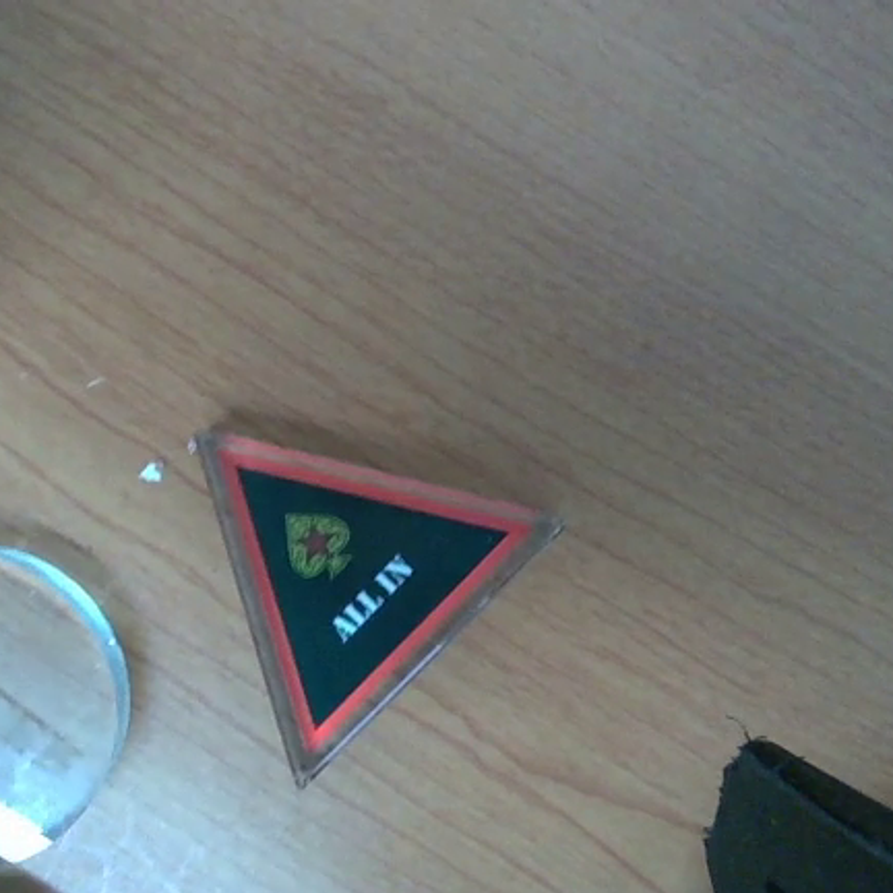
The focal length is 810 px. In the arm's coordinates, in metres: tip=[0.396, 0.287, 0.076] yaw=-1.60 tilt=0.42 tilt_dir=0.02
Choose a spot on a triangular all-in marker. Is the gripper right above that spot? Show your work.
Triangular all-in marker: at (362, 567)
Where the gripper would land: (347, 663)
Offset right in the image ~ 0.002 m
Offset up in the image ~ 0.018 m
Image right, in the arm's axes = (cos(yaw), sin(yaw)) = (cos(-1.60), sin(-1.60)) = (-0.029, -1.000)
Image up, in the arm's axes = (-sin(yaw), cos(yaw)) = (1.000, -0.029)
Move = offset right * image right + offset up * image up = 0.002 * (-0.029, -1.000) + 0.018 * (1.000, -0.029) = (0.018, -0.003) m
New position = tip + move = (0.396, 0.287) + (0.018, -0.003) = (0.414, 0.284) m
Distance to move = sqrt(0.018**2 + (-0.003)**2) = 0.018 m
Lined up (within 0.02 m)? 0.018 < 0.02, so yes
